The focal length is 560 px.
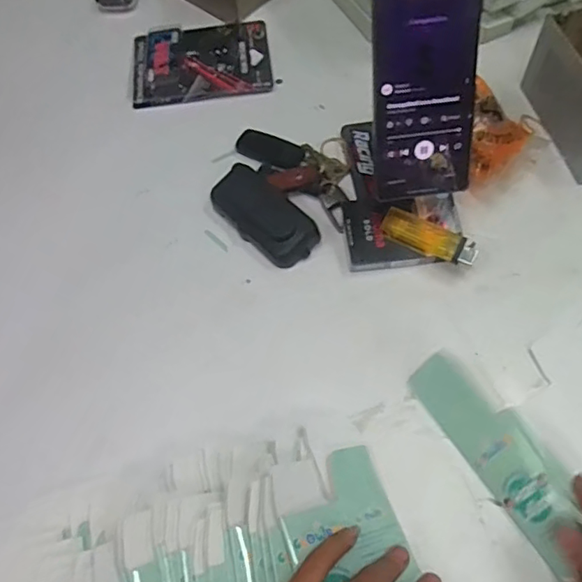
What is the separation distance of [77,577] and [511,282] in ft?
1.267

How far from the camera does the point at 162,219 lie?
52.0cm

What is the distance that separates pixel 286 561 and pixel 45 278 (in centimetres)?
32.0

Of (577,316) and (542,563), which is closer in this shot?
(542,563)

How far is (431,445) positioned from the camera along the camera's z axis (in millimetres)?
406

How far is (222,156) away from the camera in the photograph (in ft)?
1.805

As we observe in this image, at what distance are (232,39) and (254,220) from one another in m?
0.262

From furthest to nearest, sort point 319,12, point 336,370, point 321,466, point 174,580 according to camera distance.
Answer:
point 319,12 → point 336,370 → point 321,466 → point 174,580

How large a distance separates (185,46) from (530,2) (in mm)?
374

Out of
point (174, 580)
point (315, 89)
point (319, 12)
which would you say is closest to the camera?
point (174, 580)

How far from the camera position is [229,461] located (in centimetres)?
39.0

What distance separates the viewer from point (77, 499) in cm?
39.4

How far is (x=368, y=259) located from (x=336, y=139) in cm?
15.1

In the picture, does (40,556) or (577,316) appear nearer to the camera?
(40,556)

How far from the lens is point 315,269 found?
48.5cm

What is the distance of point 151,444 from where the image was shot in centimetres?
41.4

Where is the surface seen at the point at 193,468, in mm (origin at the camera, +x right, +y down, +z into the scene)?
(-68, 125, 391)

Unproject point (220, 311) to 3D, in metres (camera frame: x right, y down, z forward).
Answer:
(-0.060, 0.018, 0.473)

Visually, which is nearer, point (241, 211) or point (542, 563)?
point (542, 563)

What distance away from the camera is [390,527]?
0.374 meters

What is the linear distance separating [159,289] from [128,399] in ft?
0.334

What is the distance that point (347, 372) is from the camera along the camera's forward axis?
0.435 m

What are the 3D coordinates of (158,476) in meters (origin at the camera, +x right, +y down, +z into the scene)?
(-0.094, 0.132, 0.394)
